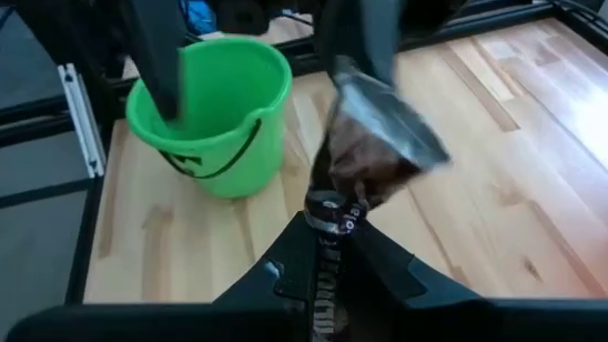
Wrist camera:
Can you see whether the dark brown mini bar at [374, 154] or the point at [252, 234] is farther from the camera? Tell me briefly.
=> That would be the point at [252, 234].
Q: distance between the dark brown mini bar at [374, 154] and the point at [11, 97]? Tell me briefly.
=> roughly 109.4 in
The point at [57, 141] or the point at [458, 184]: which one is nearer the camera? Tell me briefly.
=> The nearer one is the point at [458, 184].
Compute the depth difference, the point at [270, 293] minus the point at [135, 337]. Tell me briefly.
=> Around 1.1 in deeper.
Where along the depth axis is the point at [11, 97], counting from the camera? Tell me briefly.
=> Its depth is about 84.7 in.
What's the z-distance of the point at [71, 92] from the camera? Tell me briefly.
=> I'd say 18.7 in.
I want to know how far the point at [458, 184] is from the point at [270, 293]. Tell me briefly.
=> approx 15.5 in
